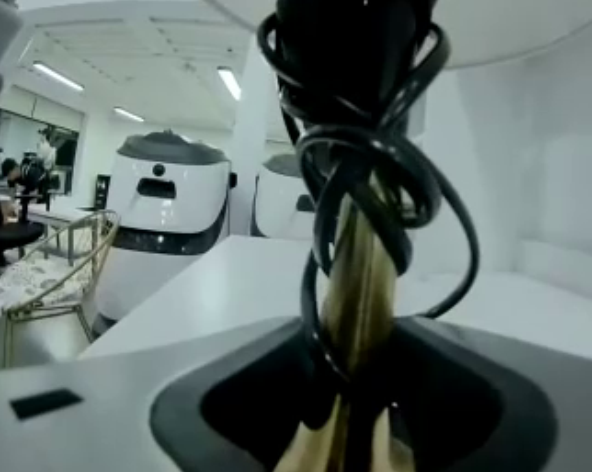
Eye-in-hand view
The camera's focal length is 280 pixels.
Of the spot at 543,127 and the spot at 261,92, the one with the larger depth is the spot at 261,92.
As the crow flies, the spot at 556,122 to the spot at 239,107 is 76 in.
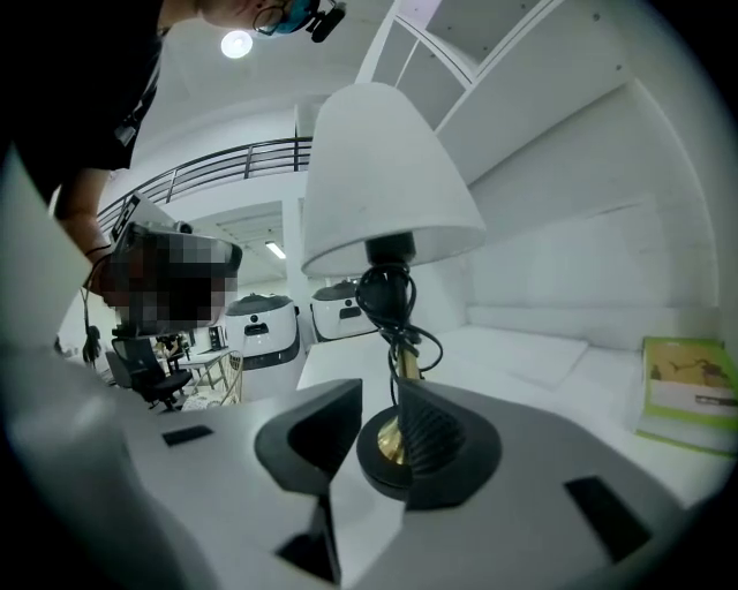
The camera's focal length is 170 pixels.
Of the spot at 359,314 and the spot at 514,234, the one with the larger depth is the spot at 359,314.
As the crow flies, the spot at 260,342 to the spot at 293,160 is 110 in.
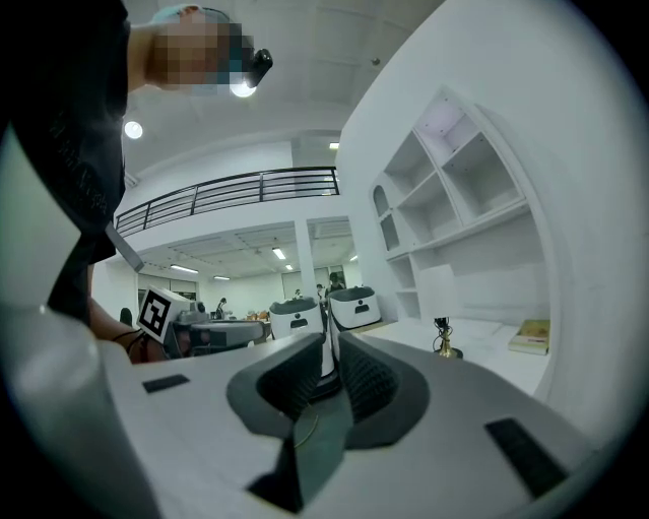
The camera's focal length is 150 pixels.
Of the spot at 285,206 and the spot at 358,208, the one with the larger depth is the spot at 285,206.
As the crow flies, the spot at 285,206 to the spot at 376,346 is 111 in.
